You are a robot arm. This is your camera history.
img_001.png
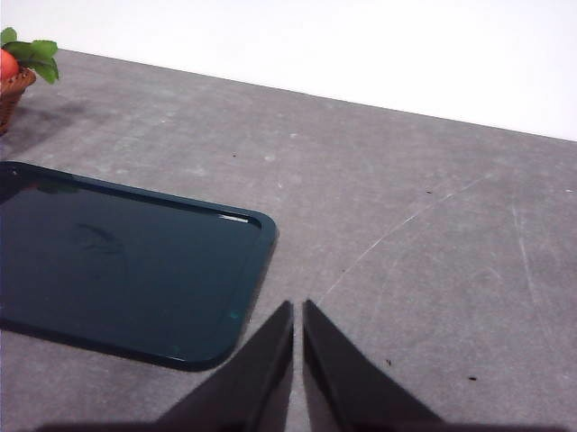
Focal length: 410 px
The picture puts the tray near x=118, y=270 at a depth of 287 mm.
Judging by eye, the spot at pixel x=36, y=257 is 287 mm from the camera.
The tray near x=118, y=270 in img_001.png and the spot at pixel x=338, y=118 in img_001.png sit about 423 mm from each other.
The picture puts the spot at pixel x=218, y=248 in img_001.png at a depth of 322 mm.
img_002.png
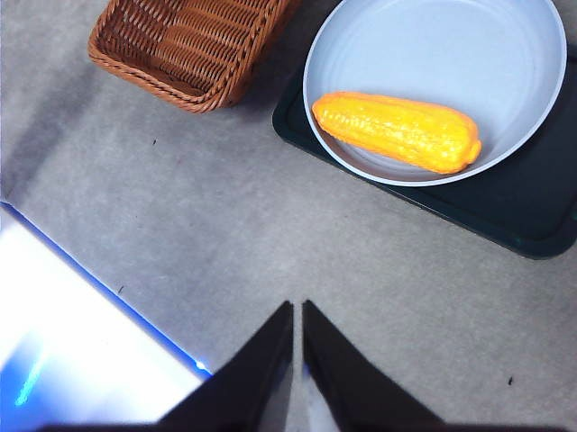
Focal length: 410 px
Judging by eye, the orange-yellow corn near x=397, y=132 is 301 mm from the camera.
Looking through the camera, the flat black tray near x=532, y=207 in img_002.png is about 297 mm away.
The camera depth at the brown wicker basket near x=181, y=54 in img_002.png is 439 mm.
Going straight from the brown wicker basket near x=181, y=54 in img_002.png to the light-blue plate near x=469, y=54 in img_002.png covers 287 mm.
